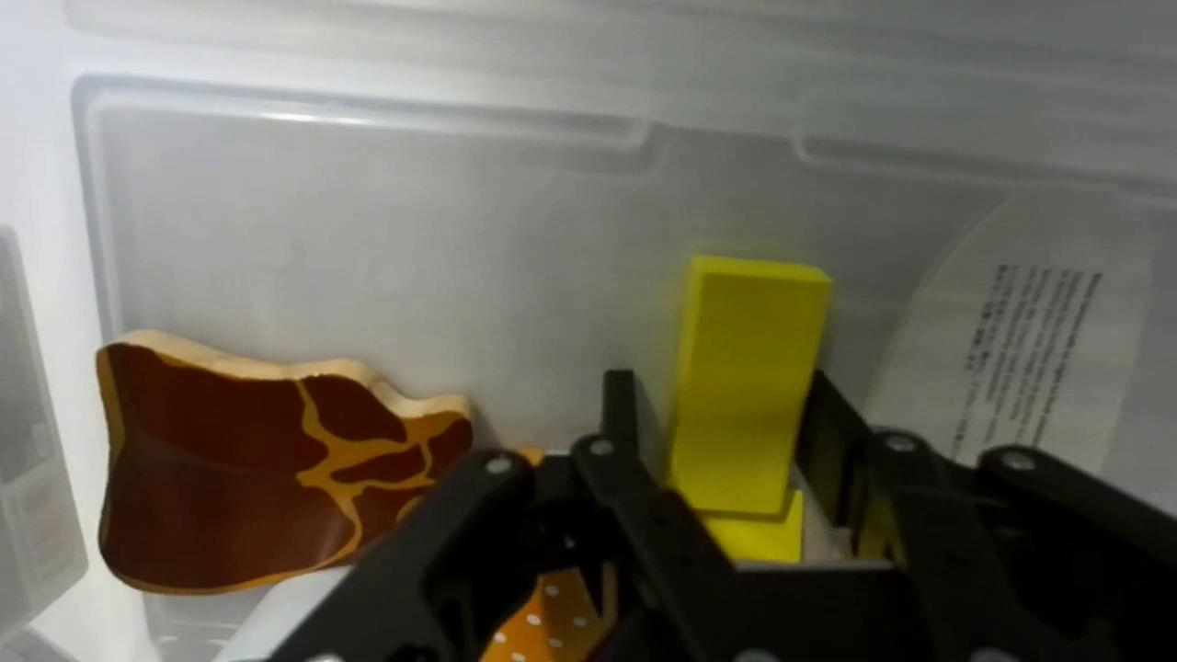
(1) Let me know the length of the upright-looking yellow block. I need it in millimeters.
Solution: 63
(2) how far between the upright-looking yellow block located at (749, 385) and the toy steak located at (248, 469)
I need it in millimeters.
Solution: 120
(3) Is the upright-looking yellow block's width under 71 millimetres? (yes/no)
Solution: Yes.
